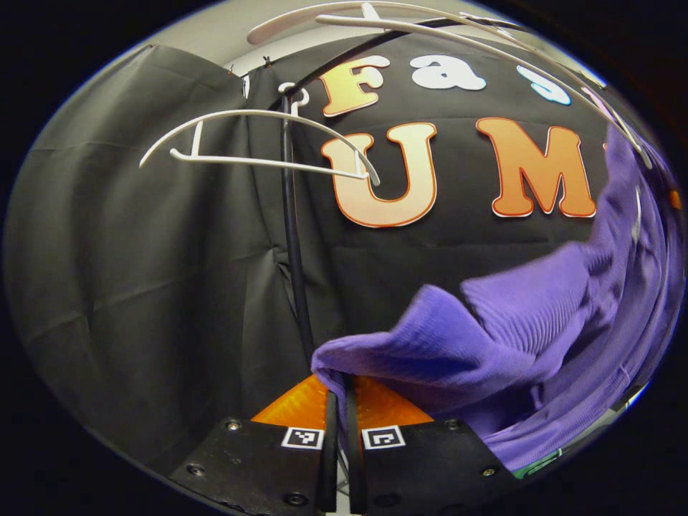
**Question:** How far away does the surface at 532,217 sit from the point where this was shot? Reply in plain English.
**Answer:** The camera sees the surface at 532,217 at a depth of 43.8 cm.

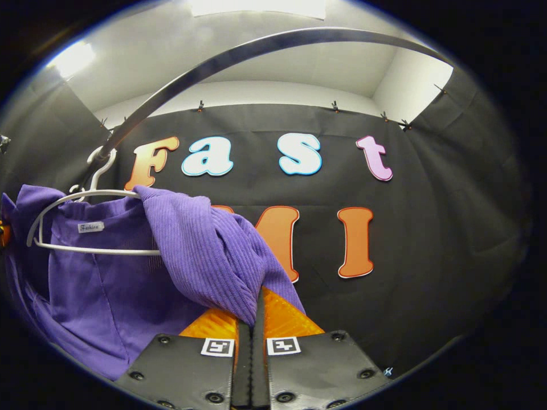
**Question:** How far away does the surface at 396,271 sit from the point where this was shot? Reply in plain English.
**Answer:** The camera sees the surface at 396,271 at a depth of 66.1 cm.

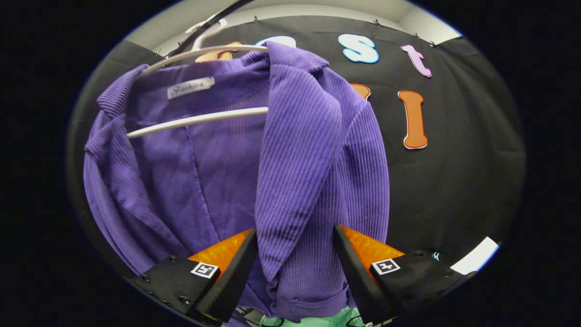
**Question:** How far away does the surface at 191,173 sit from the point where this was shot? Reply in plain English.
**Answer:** The camera sees the surface at 191,173 at a depth of 14.8 cm.

